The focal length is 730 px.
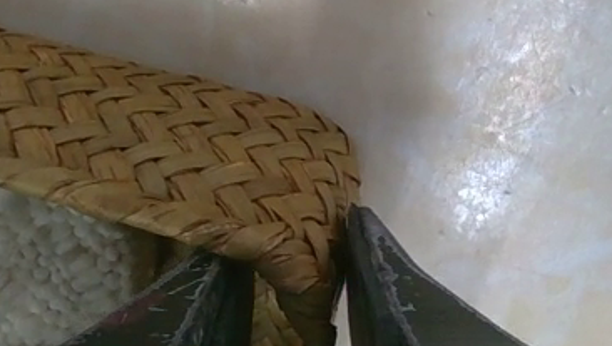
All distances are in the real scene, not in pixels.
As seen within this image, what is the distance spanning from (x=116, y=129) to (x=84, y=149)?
10 millimetres

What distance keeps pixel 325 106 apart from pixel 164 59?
1.55 inches

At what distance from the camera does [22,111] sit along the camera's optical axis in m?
0.134

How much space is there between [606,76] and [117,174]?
4.22 inches

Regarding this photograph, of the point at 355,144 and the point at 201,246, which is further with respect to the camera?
the point at 355,144

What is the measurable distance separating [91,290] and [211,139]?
53mm

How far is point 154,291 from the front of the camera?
0.327 feet

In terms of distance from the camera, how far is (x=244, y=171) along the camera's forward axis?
13.5cm

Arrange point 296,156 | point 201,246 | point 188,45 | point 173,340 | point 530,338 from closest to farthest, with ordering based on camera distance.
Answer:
point 173,340
point 201,246
point 296,156
point 188,45
point 530,338

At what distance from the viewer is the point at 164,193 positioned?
0.123 m

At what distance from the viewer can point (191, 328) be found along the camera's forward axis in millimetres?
87

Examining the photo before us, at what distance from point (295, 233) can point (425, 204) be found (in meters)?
0.062

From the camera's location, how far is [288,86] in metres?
0.169

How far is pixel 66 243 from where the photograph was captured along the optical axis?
16.7cm

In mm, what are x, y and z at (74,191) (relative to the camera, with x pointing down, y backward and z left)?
(3, -117, 37)

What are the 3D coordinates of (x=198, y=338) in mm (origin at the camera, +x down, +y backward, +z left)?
(20, -88, 13)

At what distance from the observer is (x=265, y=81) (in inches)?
6.65

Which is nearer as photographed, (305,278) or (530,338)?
(305,278)

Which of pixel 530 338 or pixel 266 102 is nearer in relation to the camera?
pixel 266 102

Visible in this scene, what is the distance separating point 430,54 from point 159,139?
6.4 cm

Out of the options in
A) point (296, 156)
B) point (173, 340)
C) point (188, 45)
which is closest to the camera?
point (173, 340)

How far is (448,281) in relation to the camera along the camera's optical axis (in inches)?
7.40

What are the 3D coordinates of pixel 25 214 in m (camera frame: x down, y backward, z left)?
(0.009, -0.166, 0.064)
